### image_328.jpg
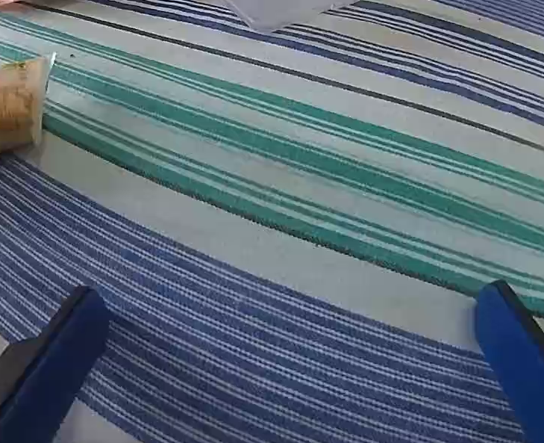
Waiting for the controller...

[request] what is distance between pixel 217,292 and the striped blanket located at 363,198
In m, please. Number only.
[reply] 0.050
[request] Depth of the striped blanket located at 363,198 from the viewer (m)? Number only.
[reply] 0.133
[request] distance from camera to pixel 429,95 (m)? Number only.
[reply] 0.154
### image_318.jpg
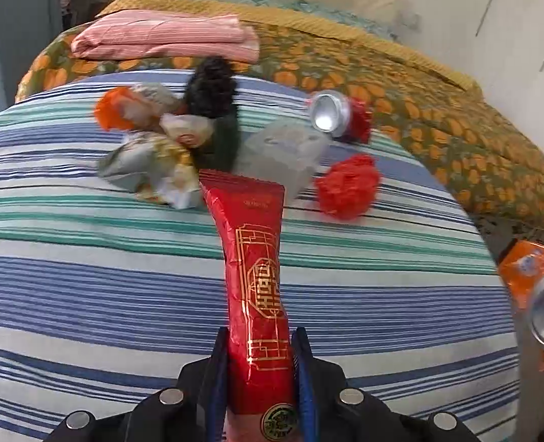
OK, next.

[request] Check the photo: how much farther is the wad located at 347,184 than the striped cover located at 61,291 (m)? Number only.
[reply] 0.094
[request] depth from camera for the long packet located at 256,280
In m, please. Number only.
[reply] 0.106
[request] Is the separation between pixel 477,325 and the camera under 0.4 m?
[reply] Yes
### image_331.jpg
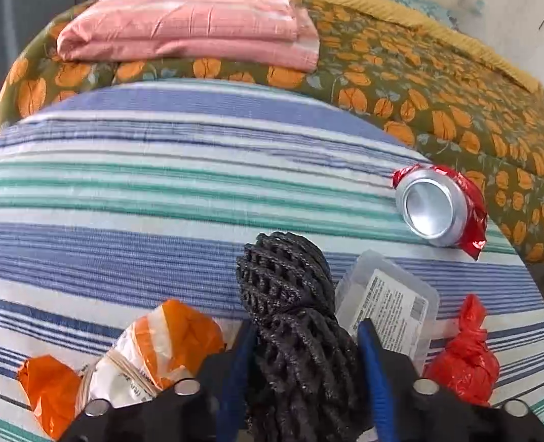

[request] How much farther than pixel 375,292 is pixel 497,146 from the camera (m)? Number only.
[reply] 0.262
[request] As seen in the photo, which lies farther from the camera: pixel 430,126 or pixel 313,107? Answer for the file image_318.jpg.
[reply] pixel 430,126
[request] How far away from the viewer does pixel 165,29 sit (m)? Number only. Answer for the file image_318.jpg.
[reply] 0.459
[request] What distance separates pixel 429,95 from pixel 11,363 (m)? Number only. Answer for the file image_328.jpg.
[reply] 0.152
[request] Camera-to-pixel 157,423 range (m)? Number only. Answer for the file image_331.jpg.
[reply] 0.059
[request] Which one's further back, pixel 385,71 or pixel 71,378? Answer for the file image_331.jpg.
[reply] pixel 385,71
